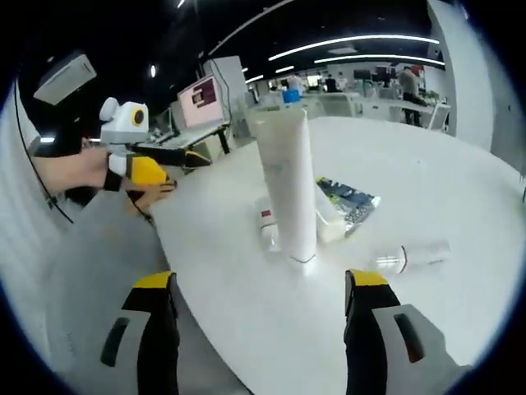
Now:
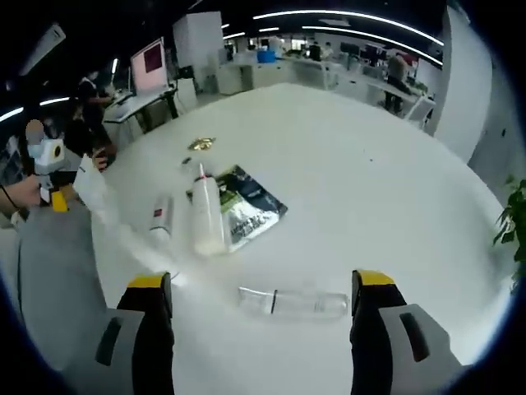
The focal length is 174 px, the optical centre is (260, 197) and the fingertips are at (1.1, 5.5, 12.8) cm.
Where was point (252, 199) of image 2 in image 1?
[348, 197]
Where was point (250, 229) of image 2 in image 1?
[356, 217]
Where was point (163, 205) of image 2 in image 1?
[269, 207]
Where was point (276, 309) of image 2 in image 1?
[408, 259]
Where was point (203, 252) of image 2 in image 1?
[326, 239]
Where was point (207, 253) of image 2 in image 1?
[328, 240]
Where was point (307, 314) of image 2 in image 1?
[430, 257]
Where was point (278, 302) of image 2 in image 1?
[407, 252]
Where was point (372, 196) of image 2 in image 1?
[429, 186]
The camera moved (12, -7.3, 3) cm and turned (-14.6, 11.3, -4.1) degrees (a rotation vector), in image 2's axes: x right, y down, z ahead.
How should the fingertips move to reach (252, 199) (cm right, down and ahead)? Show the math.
Same point in image 1: (348, 197)
Lens distortion: too large to triangulate
Estimated depth ≈ 28.6 cm
Right of the camera = (x - centre x) · depth / focal length = (252 - 260) · 28.6 / 174 = -1.3 cm
Down from the camera = (y - centre y) · depth / focal length = (199 - 197) · 28.6 / 174 = 0.3 cm
Offset = (right, down, depth) - fingertips = (-1.3, 0.3, 28.6) - (1.1, 5.5, 12.8) = (-2.4, -5.2, 15.8) cm
Is that point where the fingertips would close? no
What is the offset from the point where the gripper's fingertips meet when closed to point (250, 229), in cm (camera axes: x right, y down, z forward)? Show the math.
Same point in image 1: (356, 217)
Lens distortion: too large to triangulate
Estimated depth ≈ 25.2 cm
Right of the camera = (x - centre x) · depth / focal length = (250 - 260) · 25.2 / 174 = -1.4 cm
Down from the camera = (y - centre y) · depth / focal length = (229 - 197) · 25.2 / 174 = 4.6 cm
Offset = (right, down, depth) - fingertips = (-1.4, 4.6, 25.2) - (1.1, 5.5, 12.8) = (-2.5, -0.9, 12.4) cm
Is that point where the fingertips would close? no
